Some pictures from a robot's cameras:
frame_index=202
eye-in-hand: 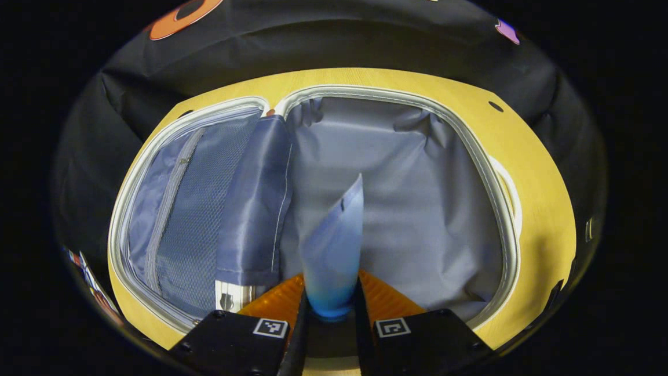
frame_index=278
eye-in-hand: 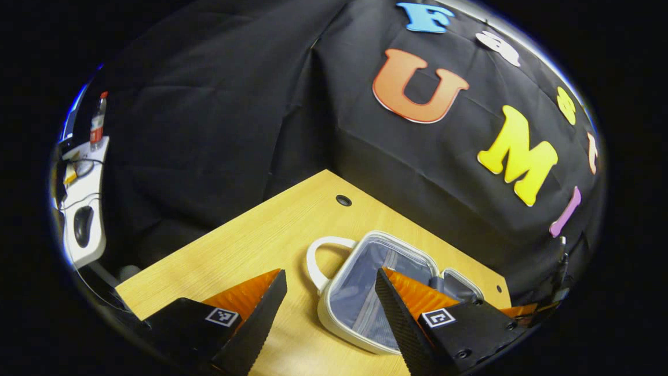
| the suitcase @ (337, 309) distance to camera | 8 in |
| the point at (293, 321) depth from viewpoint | 8 in |
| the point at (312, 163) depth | 28 in |
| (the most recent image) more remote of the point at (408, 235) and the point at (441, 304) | The point at (408, 235) |
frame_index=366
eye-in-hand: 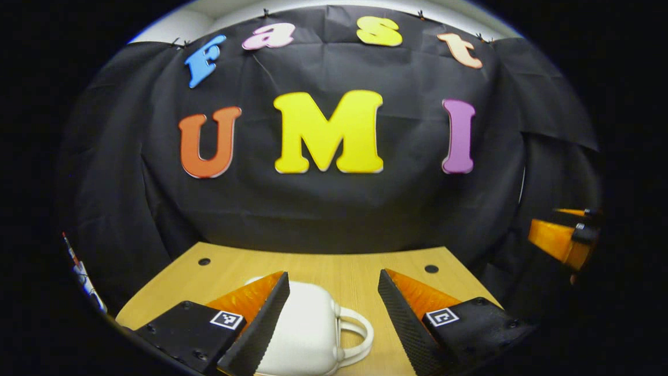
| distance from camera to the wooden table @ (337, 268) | 22 in |
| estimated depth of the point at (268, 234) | 24 in |
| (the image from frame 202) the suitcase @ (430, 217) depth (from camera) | 7 in |
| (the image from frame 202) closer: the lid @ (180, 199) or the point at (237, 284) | The point at (237, 284) |
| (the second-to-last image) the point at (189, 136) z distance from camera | 18 in |
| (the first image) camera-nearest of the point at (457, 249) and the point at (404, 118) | The point at (457, 249) |
